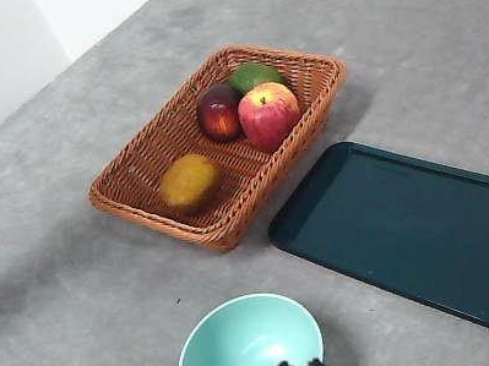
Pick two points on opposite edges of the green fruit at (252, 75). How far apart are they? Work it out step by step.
Actual size ≈ 6.2 cm
Edges: (228, 82), (277, 70)
Size in pixels = √((277 - 228)² + (82 - 70)²) = 50 px
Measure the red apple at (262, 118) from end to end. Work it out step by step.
Actual size ≈ 7.1 cm
Edges: (248, 138), (286, 88)
Size in pixels = √((286 - 248)² + (138 - 88)²) = 63 px
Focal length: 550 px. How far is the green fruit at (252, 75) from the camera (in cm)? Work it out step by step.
Depth = focal length · actual size / size in pixels = 550 · 6.2 / 50 = 68.2 cm
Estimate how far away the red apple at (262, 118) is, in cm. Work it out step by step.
Depth = focal length · actual size / size in pixels = 550 · 7.1 / 63 = 62.0 cm
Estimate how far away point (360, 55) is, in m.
0.752
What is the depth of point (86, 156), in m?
0.747
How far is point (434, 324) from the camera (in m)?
0.485
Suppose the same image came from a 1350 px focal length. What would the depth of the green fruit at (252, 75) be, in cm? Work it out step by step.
Depth = focal length · actual size / size in pixels = 1350 · 6.2 / 50 = 167.4 cm
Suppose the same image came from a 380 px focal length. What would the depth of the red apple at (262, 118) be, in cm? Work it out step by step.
Depth = focal length · actual size / size in pixels = 380 · 7.1 / 63 = 42.8 cm
